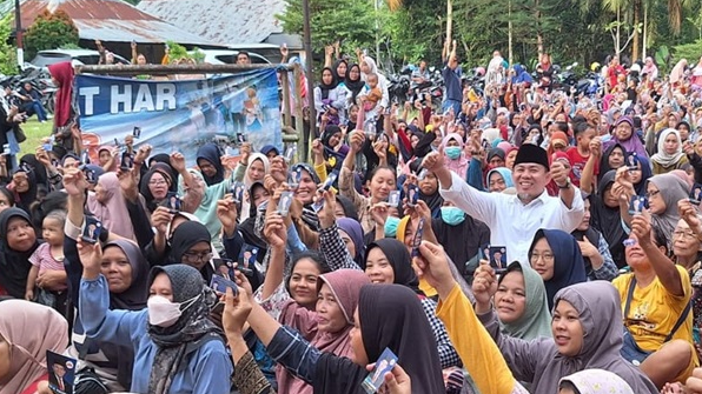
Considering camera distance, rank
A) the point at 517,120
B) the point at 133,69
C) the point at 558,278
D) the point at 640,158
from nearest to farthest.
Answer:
the point at 558,278 → the point at 640,158 → the point at 133,69 → the point at 517,120

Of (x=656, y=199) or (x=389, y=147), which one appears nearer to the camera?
(x=656, y=199)

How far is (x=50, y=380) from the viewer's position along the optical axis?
2.60 metres

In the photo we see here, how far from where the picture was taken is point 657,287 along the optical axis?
503 centimetres

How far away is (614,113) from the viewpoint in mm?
13834

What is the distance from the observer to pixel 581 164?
878 cm

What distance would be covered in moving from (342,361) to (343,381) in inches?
2.8

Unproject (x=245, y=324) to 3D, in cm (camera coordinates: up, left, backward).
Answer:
(-43, 35, -369)

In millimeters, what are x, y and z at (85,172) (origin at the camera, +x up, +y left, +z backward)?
(140, 1577, -6749)

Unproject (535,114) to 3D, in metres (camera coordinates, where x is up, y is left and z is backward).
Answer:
(1.01, -2.24, -13.15)

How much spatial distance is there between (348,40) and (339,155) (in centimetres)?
2084

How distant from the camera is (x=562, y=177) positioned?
20.7 ft

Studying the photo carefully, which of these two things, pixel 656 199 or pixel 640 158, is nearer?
pixel 656 199

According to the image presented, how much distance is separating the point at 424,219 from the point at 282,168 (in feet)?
6.65

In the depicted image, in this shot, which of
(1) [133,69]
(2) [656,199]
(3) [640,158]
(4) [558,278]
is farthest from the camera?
(1) [133,69]

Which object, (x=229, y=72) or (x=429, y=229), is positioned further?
(x=229, y=72)

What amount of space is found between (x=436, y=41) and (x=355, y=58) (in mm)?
6354

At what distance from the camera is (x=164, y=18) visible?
38414 millimetres

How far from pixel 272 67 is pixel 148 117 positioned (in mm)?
1298

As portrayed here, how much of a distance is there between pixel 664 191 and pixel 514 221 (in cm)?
127

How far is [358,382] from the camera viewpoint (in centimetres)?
363

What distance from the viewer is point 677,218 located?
664 centimetres

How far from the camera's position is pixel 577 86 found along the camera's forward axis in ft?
67.3
